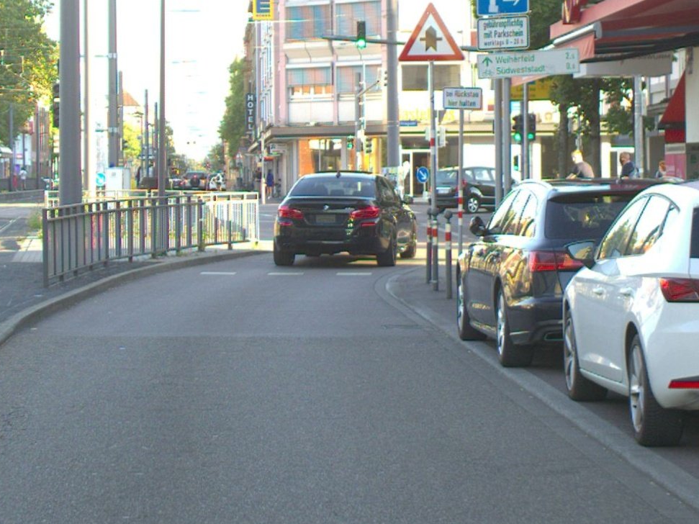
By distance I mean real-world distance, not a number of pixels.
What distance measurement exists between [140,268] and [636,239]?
1926cm

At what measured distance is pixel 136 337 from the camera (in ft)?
73.0

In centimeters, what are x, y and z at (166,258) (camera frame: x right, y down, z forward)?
(-273, -6, 3681)

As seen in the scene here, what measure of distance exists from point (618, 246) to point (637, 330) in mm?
1353

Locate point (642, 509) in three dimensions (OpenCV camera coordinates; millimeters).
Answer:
(1339, 1124, 11388)

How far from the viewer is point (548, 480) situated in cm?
1234

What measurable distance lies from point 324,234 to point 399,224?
1152 millimetres

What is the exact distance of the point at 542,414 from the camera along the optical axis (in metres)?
15.7

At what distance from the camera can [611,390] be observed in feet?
52.1

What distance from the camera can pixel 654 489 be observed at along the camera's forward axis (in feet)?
39.6

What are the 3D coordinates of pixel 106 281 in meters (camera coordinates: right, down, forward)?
(-2.99, 0.23, 30.36)

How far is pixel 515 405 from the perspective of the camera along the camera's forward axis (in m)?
16.2

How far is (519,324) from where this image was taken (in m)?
19.1

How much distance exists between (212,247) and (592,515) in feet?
96.1

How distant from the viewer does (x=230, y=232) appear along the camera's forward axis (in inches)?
1620

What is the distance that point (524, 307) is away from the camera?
1866 cm
